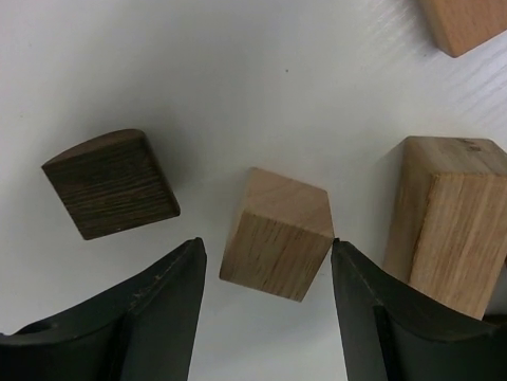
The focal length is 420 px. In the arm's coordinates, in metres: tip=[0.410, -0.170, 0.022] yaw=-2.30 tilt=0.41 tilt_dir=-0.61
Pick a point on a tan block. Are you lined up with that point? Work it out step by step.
Tan block: pixel (463, 189)
Going straight down, the gripper lands at: (266, 250)
Gap right in the picture ~ 0.058 m
Gap up in the picture ~ 0.032 m
Picture right, in the arm's axes = (cos(yaw), sin(yaw)) = (cos(-2.30), sin(-2.30)) = (-0.666, -0.746)
Picture up, in the arm's axes = (-sin(yaw), cos(yaw)) = (0.746, -0.666)
Move = gap right * picture right + gap up * picture up = 0.058 * (-0.666, -0.746) + 0.032 * (0.746, -0.666) = (-0.015, -0.065) m
Goal = tip + move = (0.410, -0.170) + (-0.015, -0.065) = (0.395, -0.235) m
Length of the move = sqrt((-0.015)**2 + (-0.065)**2) = 0.067 m
Lined up (within 0.02 m)? 0.067 >= 0.02, so no
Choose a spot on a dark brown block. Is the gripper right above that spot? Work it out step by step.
Dark brown block: pixel (108, 181)
Going straight down, the gripper lands at: (266, 250)
Gap right in the picture ~ -0.050 m
Gap up in the picture ~ 0.029 m
Picture right, in the arm's axes = (cos(yaw), sin(yaw)) = (cos(-2.30), sin(-2.30)) = (-0.666, -0.746)
Picture up, in the arm's axes = (-sin(yaw), cos(yaw)) = (0.746, -0.666)
Move = gap right * picture right + gap up * picture up = -0.050 * (-0.666, -0.746) + 0.029 * (0.746, -0.666) = (0.055, 0.018) m
Goal = tip + move = (0.410, -0.170) + (0.055, 0.018) = (0.465, -0.152) m
Length of the move = sqrt(0.055**2 + 0.018**2) = 0.058 m
Lined up (within 0.02 m)? 0.058 >= 0.02, so no
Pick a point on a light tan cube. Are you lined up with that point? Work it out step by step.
Light tan cube: pixel (282, 235)
Going straight down, the gripper lands at: (266, 250)
Gap right in the picture ~ 0.007 m
Gap up in the picture ~ 0.017 m
Picture right, in the arm's axes = (cos(yaw), sin(yaw)) = (cos(-2.30), sin(-2.30)) = (-0.666, -0.746)
Picture up, in the arm's axes = (-sin(yaw), cos(yaw)) = (0.746, -0.666)
Move = gap right * picture right + gap up * picture up = 0.007 * (-0.666, -0.746) + 0.017 * (0.746, -0.666) = (0.008, -0.017) m
Goal = tip + move = (0.410, -0.170) + (0.008, -0.017) = (0.418, -0.187) m
Length of the move = sqrt(0.008**2 + (-0.017)**2) = 0.019 m
Lined up (within 0.02 m)? 0.019 < 0.02, so yes
